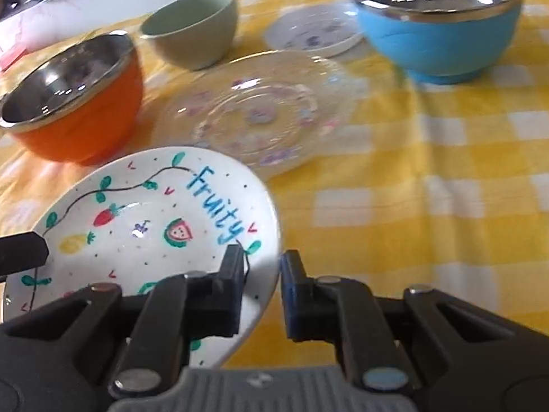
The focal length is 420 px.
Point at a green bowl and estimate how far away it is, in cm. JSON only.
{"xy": [193, 29], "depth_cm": 34.3}
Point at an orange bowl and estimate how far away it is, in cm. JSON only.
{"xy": [79, 111], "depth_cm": 26.8}
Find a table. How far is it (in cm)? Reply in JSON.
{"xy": [522, 184], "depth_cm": 19.7}
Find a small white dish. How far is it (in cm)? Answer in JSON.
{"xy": [315, 32], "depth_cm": 37.8}
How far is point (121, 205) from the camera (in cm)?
20.2
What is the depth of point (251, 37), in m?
0.415
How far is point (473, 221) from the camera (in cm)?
19.2
